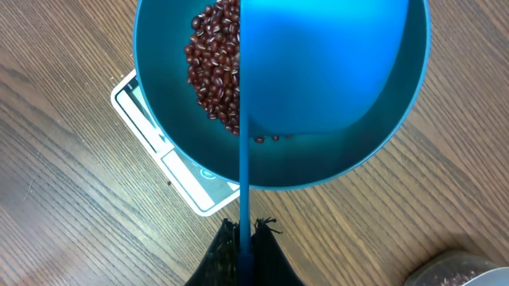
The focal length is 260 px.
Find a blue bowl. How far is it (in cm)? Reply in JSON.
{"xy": [303, 161], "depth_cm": 18.1}
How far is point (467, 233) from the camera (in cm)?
24.8
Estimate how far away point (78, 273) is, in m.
0.284
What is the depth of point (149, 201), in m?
0.268
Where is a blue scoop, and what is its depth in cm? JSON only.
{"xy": [320, 44], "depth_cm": 16.3}
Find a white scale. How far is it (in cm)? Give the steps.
Position in the image: (207, 193)
Edges: (116, 86), (223, 206)
Apparent span = √((223 − 116)² + (206 − 86)²) = 161 px
Physical span ≈ 15.2 cm
Depth = focal length × physical span ÷ apparent span = 260 × 15.2 ÷ 161 = 24.5 cm
